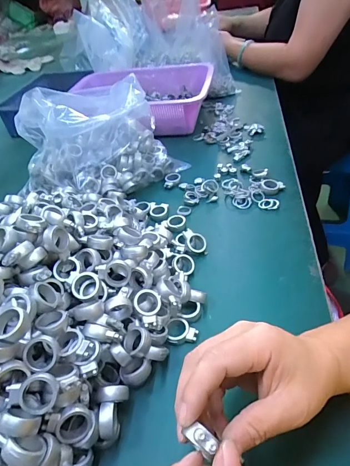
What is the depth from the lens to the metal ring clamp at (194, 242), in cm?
42.8
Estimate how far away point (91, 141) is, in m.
0.462
